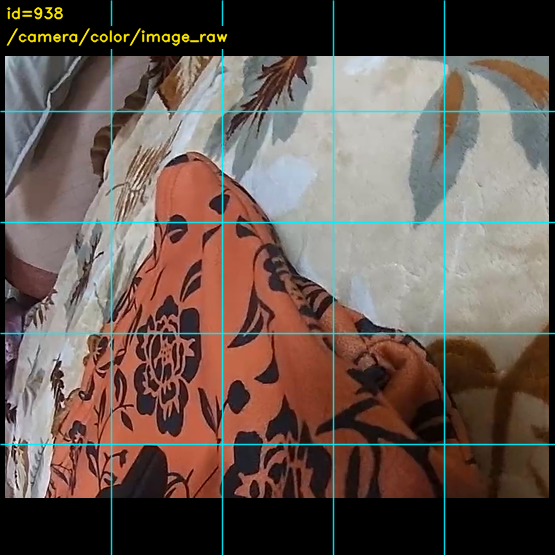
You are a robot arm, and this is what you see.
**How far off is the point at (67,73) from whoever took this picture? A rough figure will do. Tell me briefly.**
Looks like 44 centimetres.

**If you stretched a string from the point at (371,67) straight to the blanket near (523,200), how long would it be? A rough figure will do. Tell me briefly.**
Just about 12 centimetres.

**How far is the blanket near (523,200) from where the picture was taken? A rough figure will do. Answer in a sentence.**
The blanket near (523,200) sits about 12 centimetres away.

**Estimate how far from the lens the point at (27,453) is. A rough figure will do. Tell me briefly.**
52 centimetres from the camera.

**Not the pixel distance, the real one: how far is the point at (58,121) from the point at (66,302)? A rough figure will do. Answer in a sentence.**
It's about 31 centimetres.

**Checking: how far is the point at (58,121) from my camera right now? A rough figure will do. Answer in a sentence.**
It's about 50 centimetres away.

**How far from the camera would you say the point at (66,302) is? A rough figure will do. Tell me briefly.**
About 53 centimetres from the camera.

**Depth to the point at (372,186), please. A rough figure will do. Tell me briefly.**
About 16 centimetres.

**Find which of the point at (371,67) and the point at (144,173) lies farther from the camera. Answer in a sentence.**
That's the point at (144,173).

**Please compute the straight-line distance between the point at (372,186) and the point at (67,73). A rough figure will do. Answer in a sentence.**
The distance is about 54 centimetres.

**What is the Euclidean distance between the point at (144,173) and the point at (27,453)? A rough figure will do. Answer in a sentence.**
They're about 55 centimetres apart.

